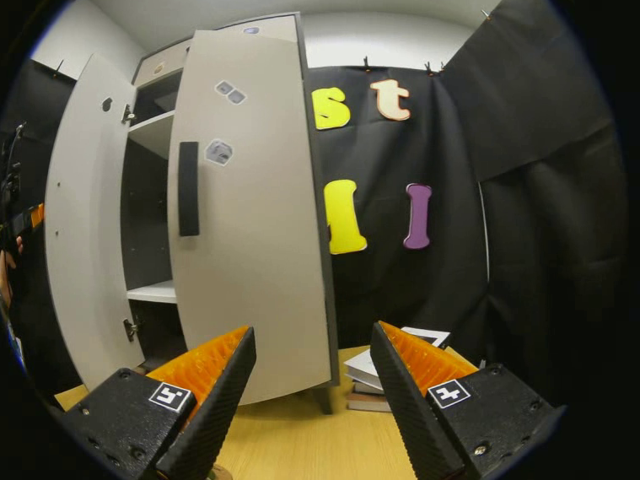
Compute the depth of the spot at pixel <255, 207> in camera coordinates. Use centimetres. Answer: 36.0
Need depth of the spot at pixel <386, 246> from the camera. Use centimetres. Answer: 94.2
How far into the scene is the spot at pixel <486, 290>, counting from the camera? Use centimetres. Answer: 101.1
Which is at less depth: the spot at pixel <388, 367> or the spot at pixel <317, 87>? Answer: spot at pixel <388, 367>
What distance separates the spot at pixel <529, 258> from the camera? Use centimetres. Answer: 76.7
